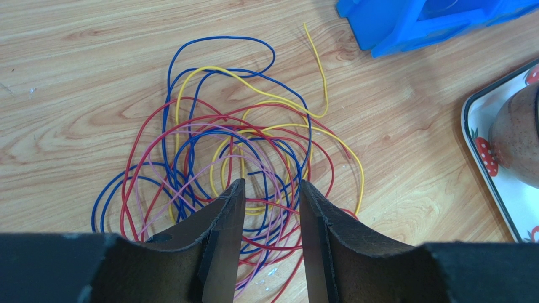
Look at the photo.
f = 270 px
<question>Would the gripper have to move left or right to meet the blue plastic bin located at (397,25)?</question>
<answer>right</answer>
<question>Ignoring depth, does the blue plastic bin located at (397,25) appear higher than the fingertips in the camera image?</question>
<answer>yes</answer>
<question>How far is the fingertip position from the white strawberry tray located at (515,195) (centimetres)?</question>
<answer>35.4</answer>
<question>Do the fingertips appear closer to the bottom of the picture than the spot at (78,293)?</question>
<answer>no</answer>
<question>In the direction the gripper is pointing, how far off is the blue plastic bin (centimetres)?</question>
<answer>15.6</answer>
